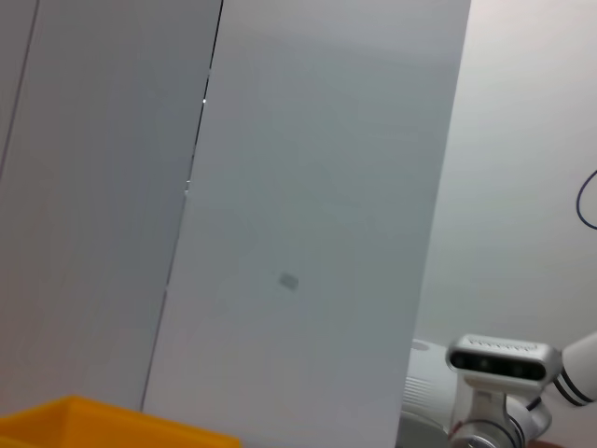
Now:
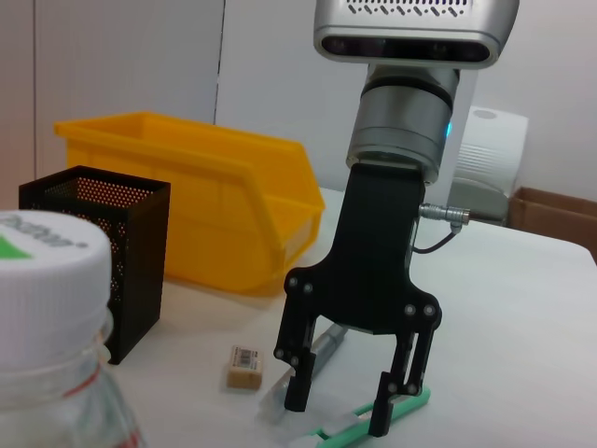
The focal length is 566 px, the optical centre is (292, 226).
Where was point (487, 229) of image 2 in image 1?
out of view
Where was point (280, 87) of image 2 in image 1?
[219, 345]
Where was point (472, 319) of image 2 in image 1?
out of view
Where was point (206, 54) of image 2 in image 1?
[146, 313]
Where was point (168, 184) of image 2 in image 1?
out of view
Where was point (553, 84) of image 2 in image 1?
[478, 319]
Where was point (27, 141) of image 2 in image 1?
out of view
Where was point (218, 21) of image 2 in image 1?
[162, 281]
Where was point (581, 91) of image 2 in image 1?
[505, 327]
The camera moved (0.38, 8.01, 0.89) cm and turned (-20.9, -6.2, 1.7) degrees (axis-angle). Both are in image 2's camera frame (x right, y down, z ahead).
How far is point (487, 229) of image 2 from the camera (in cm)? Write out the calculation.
In image 1: out of view, so can't triangulate
Depth by eye ≈ 81.5 cm
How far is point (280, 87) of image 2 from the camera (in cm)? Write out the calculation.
In image 1: (219, 345)
Lens distortion: small
Without the rotation = (219, 345) rotated by (20.9, 6.2, -1.7) degrees = (282, 137)
Parallax in y = 137 - 87 = 50 px
Pixels from centre = 137 - 226 = -89 px
Depth = (focal length × move down - pixels from centre × move ahead) / parallax = (566 × 8.01 - (-89) × 0.89) / 50 = (4533.66 - (-79.21)) / 50 = 4612.87 / 50 = 92.3 cm
